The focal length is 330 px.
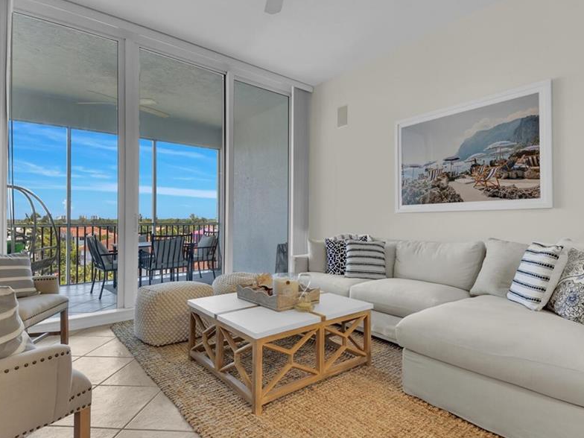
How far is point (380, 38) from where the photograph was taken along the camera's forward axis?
136 inches

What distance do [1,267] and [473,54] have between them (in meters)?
4.05

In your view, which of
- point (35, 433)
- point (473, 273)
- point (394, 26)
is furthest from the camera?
point (394, 26)

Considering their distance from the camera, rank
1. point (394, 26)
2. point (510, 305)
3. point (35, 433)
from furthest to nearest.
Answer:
1. point (394, 26)
2. point (510, 305)
3. point (35, 433)

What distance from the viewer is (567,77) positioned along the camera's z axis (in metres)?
2.45

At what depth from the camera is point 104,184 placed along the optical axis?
3.42 m

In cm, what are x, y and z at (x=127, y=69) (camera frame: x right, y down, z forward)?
(-164, -150, 340)

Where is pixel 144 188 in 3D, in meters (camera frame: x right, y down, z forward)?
(-1.55, -0.32, 3.59)

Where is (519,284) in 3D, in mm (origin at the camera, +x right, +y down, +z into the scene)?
(1419, 409, 2024)

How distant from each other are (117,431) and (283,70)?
4.02 metres

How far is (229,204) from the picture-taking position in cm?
407

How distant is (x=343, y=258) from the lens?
11.4ft

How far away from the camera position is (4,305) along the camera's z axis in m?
1.03

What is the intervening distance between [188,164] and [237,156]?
0.59 m

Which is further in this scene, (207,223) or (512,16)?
(207,223)

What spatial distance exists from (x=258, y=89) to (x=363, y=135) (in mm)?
1562

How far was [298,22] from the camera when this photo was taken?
126 inches

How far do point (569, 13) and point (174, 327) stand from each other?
3.86 m

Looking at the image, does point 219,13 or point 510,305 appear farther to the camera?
point 219,13

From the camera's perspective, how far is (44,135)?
329 cm

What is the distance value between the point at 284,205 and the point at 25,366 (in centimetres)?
385

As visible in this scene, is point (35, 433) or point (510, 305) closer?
point (35, 433)

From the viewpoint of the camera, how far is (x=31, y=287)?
234cm
